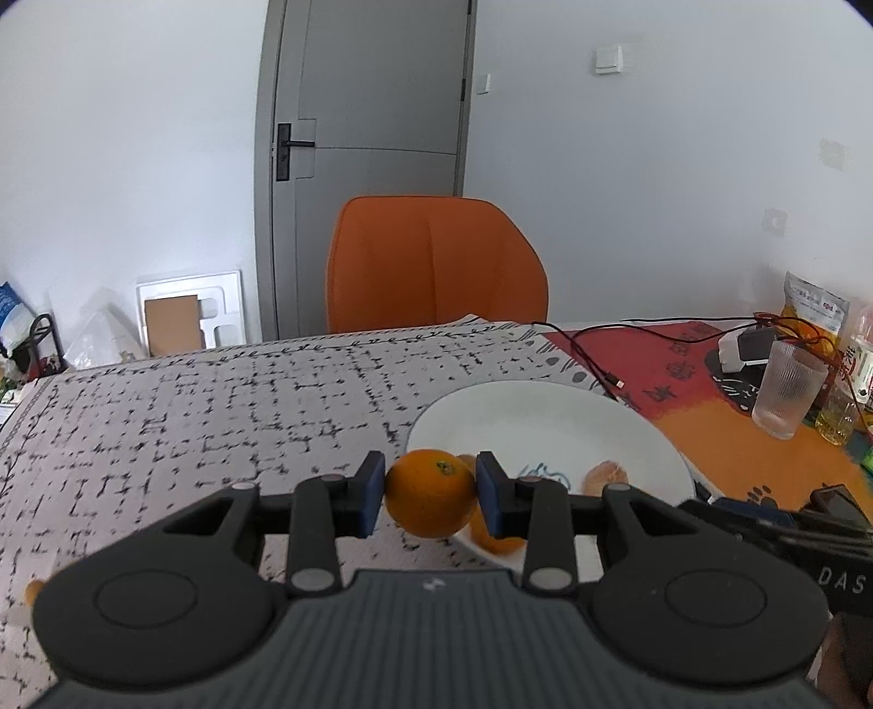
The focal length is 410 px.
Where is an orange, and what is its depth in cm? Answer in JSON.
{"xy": [429, 486], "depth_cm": 12.6}
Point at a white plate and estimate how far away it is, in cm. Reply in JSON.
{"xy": [550, 429], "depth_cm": 32.5}
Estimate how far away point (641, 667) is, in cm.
3.8
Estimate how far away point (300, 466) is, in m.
0.277
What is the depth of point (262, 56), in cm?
109.8
